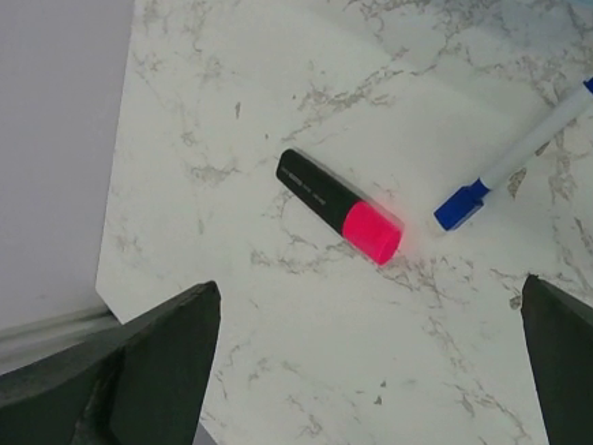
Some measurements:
Query: If you had to point to where the blue-capped pen at column 518, row 157 is, would you point left or right of centre?
Result: right
Query: A cursor meant for the blue-capped pen at column 518, row 157 was placed on the pink black-capped highlighter at column 338, row 225 by mistake. Which direction, as seen in this photo, corrects it: right or left?
Result: right
Query: To drag a selection box from the center of the blue-capped pen at column 518, row 157 to the center of the pink black-capped highlighter at column 338, row 225 in top-origin pixel coordinates, would the y displacement be negative or positive?
Result: positive
